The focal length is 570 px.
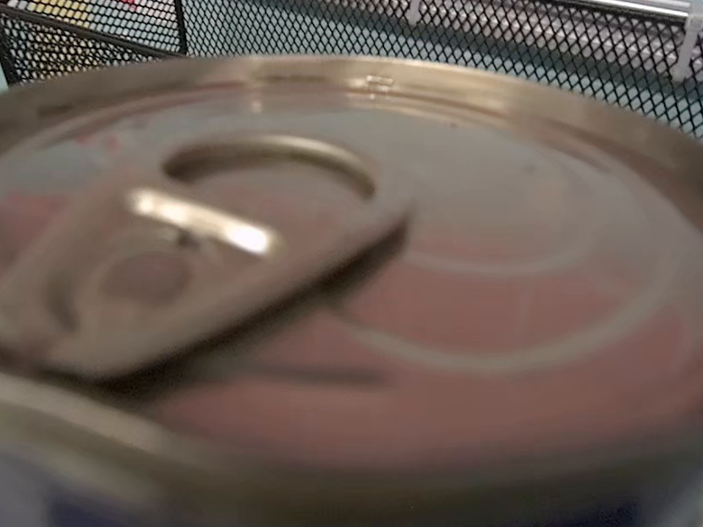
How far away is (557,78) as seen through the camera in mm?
321

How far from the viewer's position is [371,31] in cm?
35.9

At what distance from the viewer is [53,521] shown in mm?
44

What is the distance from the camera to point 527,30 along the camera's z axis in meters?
0.313

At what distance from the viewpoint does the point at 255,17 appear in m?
0.393

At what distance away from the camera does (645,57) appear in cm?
29.7

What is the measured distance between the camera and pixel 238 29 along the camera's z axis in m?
0.406

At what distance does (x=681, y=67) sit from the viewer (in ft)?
0.943
